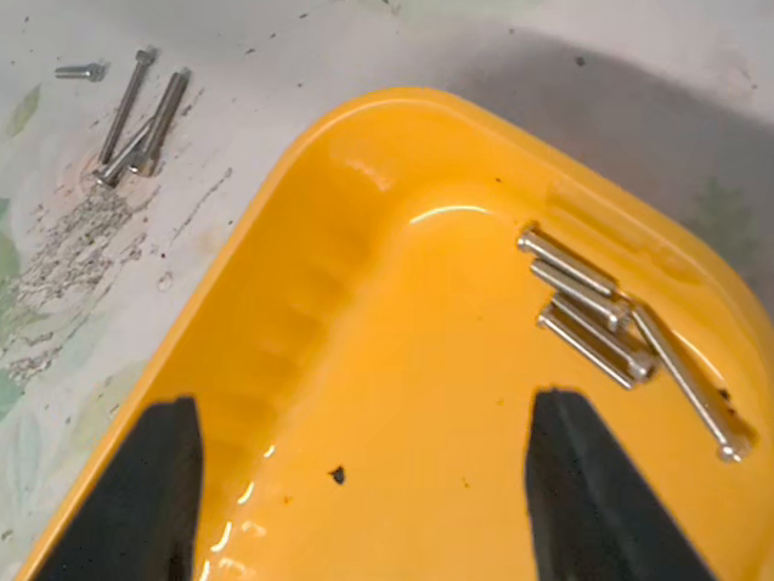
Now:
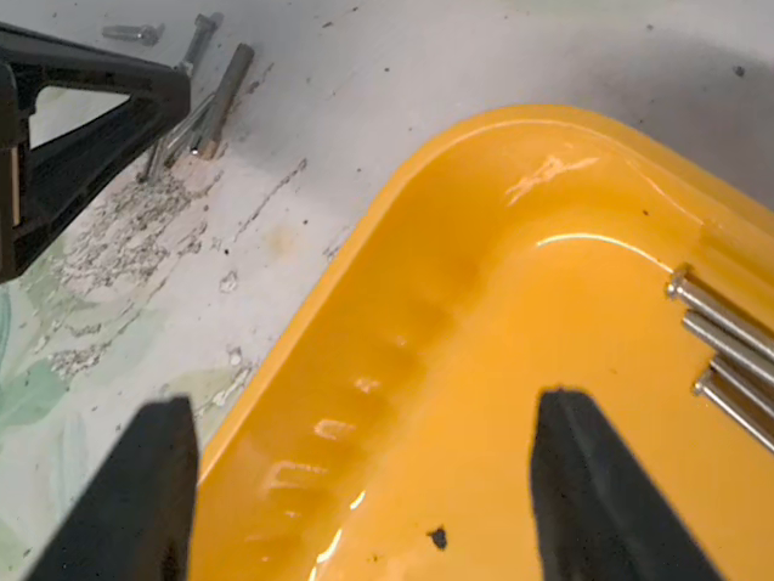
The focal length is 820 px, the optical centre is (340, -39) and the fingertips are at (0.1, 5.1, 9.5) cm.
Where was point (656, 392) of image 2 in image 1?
[513, 330]
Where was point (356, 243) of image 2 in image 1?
[250, 218]
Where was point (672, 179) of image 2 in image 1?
[516, 149]
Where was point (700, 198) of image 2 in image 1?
[539, 164]
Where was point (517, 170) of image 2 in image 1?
[392, 151]
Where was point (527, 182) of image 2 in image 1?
[403, 162]
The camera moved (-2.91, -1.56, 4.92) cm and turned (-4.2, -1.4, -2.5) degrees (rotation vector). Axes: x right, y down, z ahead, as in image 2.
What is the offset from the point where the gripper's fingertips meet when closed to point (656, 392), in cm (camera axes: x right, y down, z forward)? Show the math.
In image 1: (513, 330)
Lens distortion: small
Corrected for the turn = (513, 330) rotated by (4.2, 1.4, 2.5) degrees = (514, 269)
Parallax in x = 514 − 656 = -142 px
Pixels from centre = 514 − 340 = 174 px
Depth = (focal length × move right − pixels from centre × move ahead) / parallax = (820 × (-2.91) − 174 × 4.92) / (-142) = (-2386.2 − 856.08) / (-142) = -3242.28 / (-142) = 22.8 cm
Right of the camera ≈ 8.8 cm
Down from the camera ≈ 11.2 cm
Offset = (right, down, depth) − fingertips = (8.8, 11.2, 22.8) − (0.1, 5.1, 9.5) = (8.7, 6.1, 13.3) cm
Between the fingers? no
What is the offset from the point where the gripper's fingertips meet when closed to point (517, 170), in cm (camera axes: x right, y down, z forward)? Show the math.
In image 1: (392, 151)
Lens distortion: small
Corrected for the turn = (392, 151) rotated by (4.2, 1.4, 2.5) degrees = (404, 91)
Parallax in x = 404 − 517 = -113 px
Pixels from centre = 404 − 340 = 64 px
Depth = (focal length × move right − pixels from centre × move ahead) / parallax = (820 × (-2.91) − 64 × 4.92) / (-113) = (-2386.2 − 314.88) / (-113) = -2701.08 / (-113) = 23.9 cm
Right of the camera ≈ 5.1 cm
Down from the camera ≈ 5.7 cm
Offset = (right, down, depth) − fingertips = (5.1, 5.7, 23.9) − (0.1, 5.1, 9.5) = (5.0, 0.6, 14.4) cm
Between the fingers? no
